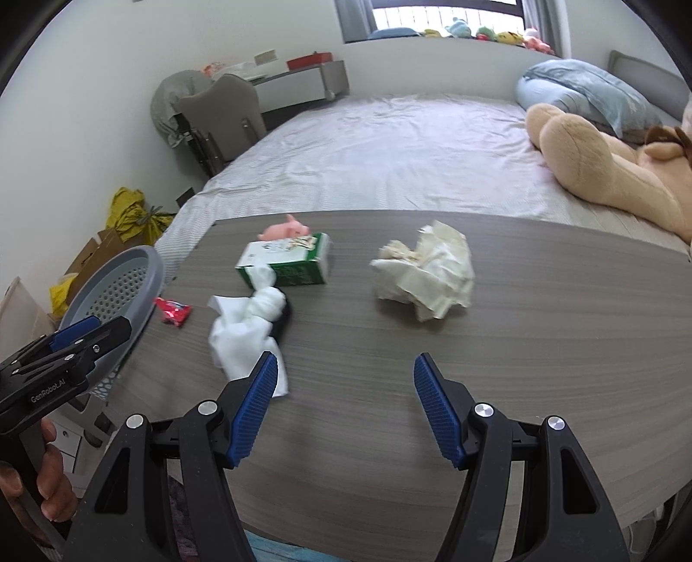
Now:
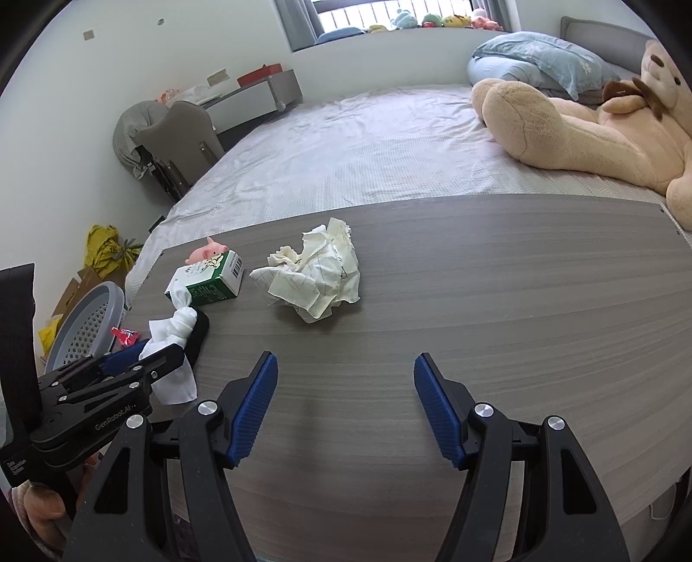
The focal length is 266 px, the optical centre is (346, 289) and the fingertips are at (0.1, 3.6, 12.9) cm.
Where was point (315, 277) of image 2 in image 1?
[441, 278]
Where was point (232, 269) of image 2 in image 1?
[326, 253]
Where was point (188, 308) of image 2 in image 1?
[273, 288]
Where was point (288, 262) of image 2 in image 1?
[404, 257]
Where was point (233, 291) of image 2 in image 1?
[323, 277]
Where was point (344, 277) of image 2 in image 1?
[463, 282]
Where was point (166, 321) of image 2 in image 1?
[244, 300]
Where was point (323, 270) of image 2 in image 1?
[447, 272]
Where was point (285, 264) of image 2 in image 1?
[403, 259]
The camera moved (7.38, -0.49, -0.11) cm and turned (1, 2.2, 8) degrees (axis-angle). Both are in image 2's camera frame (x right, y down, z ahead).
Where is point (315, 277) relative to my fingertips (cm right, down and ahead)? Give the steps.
In image 1: (441, 278)
Lens distortion: small
Corrected for the turn = (441, 278) rotated by (-1, -2.2, -8) degrees = (427, 271)
Disparity in x = 427 - 315 = 112 px
Pixels from centre = 427 - 346 = 81 px
Depth = (focal length · move right - pixels from centre · move ahead) / disparity = (266 · 7.38 - 81 · (-0.11)) / 112 = (1963.08 - (-8.91)) / 112 = 1971.99 / 112 = 17.6 cm
Right of the camera = (x - centre x) · depth / focal length = (315 - 346) · 17.6 / 266 = -2.1 cm
Down from the camera = (y - centre y) · depth / focal length = (277 - 289) · 17.6 / 266 = -0.8 cm
Offset = (right, down, depth) - fingertips = (-2.1, -0.8, 17.6) - (0.1, 3.6, 12.9) = (-2.2, -4.4, 4.7) cm
If I closed now, would that point be between the fingertips? no
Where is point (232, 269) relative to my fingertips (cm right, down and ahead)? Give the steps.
In image 1: (326, 253)
Lens distortion: too large to triangulate
Depth by eye ≈ 22.9 cm
Right of the camera ≈ -10.5 cm
Down from the camera ≈ -1.9 cm
Offset = (right, down, depth) - fingertips = (-10.5, -1.9, 22.9) - (0.1, 3.6, 12.9) = (-10.6, -5.5, 10.0) cm
If I closed now, would that point be between the fingertips? no
